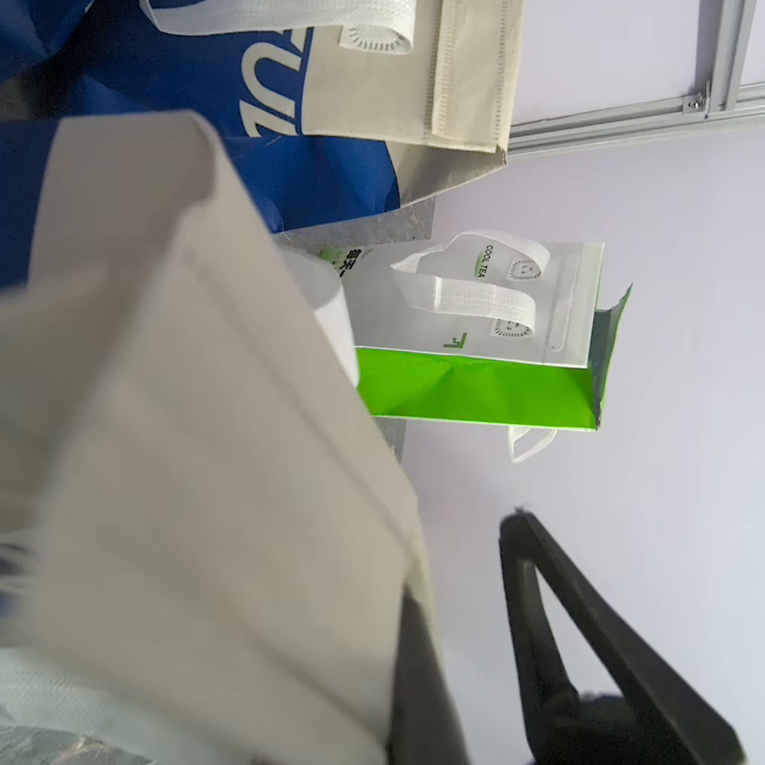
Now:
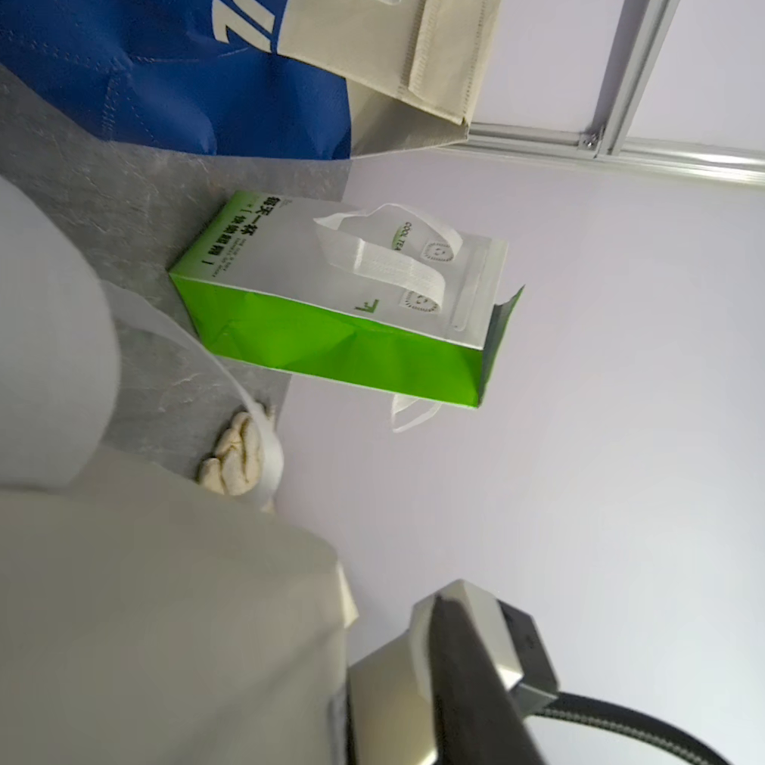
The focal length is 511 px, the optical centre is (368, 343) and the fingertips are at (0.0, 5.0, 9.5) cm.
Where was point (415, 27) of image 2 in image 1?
[431, 69]
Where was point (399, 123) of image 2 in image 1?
[439, 163]
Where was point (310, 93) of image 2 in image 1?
[352, 156]
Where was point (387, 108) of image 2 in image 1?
[424, 152]
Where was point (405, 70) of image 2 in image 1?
[427, 115]
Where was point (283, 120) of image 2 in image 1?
[334, 187]
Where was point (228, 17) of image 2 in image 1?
[255, 115]
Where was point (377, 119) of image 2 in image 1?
[418, 163]
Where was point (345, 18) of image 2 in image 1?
[361, 82]
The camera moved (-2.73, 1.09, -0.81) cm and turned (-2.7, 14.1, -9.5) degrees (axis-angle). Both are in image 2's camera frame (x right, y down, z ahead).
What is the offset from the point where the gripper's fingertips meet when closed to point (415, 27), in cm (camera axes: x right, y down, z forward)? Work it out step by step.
In image 1: (431, 69)
Lens distortion: small
With the camera's turn undone = (431, 69) rotated by (2.7, -14.1, 9.5) degrees = (352, 44)
Disparity in x = 352 − 415 = -63 px
Pixels from centre = 352 − 368 = -16 px
Depth = (focal length × move right − pixels from centre × move ahead) ÷ disparity = (511 × (-2.73) − (-16) × (-0.81)) ÷ (-63) = (-1395.03 − 12.96) ÷ (-63) = -1407.99 ÷ (-63) = 22.3 cm
Right of the camera ≈ 2.0 cm
Down from the camera ≈ -12.9 cm
From the fingertips = (right, down, depth) − fingertips = (2.0, -12.9, 22.3) − (0.0, 5.0, 9.5) = (2.0, -17.9, 12.8) cm
If I closed now, would that point be between the fingertips? no
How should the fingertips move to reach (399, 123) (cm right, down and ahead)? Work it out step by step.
In image 1: (439, 163)
Lens distortion: small
With the camera's turn undone = (439, 163) rotated by (2.7, -14.1, 9.5) degrees = (344, 142)
Disparity in x = 344 − 399 = -55 px
Pixels from centre = 344 − 368 = -24 px
Depth = (focal length × move right − pixels from centre × move ahead) ÷ disparity = (511 × (-2.73) − (-24) × (-0.81)) ÷ (-55) = (-1395.03 − 19.44) ÷ (-55) = -1414.47 ÷ (-55) = 25.7 cm
Right of the camera ≈ 1.6 cm
Down from the camera ≈ -10.4 cm
From the fingertips = (right, down, depth) − fingertips = (1.6, -10.4, 25.7) − (0.0, 5.0, 9.5) = (1.6, -15.4, 16.2) cm
If I closed now, would that point be between the fingertips? no
